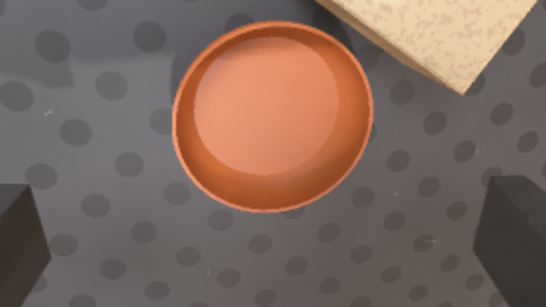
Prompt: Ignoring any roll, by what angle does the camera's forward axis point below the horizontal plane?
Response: approximately 62°

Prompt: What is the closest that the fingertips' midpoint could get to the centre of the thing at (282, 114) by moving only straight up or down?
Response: approximately 12 millimeters

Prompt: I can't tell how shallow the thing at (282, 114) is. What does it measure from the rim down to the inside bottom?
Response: approximately 15 millimeters

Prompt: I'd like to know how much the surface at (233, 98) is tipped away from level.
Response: approximately 0°

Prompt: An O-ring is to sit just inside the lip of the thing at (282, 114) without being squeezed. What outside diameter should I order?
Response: approximately 63 millimeters

